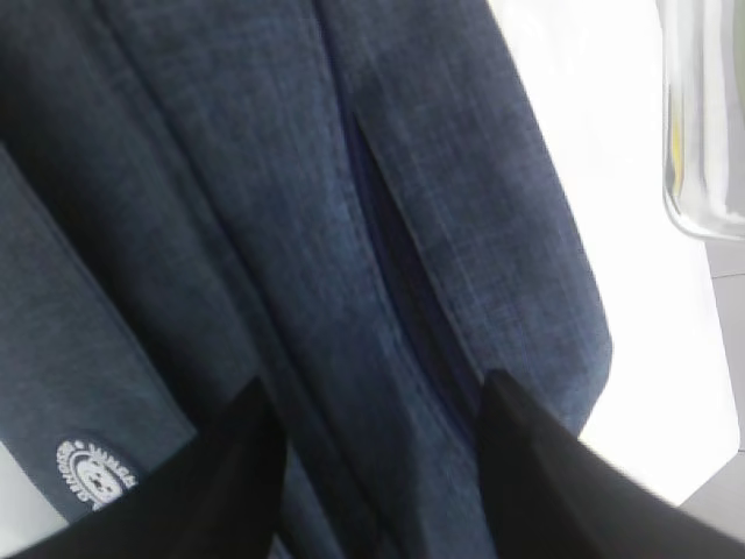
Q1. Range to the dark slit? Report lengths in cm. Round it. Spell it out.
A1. twelve centimetres

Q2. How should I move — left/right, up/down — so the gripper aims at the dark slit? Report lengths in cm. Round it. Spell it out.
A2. right by zero centimetres and up by three centimetres

